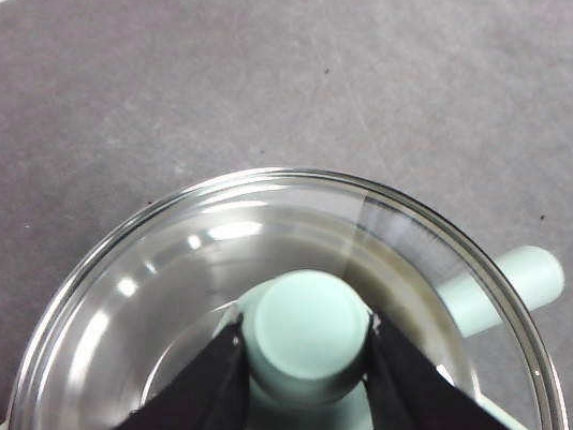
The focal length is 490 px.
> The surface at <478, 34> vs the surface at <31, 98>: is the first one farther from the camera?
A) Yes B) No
A)
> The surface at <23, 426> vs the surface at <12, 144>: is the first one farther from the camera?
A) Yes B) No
B)
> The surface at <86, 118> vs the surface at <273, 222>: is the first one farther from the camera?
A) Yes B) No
A)
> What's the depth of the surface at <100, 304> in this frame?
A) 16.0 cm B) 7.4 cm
A)
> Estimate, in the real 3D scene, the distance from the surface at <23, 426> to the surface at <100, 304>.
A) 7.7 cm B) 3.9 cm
B)
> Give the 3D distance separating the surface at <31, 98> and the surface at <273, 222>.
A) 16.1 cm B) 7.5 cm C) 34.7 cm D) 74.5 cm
C)
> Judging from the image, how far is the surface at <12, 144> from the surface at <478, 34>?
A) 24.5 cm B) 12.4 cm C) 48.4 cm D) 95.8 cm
C)
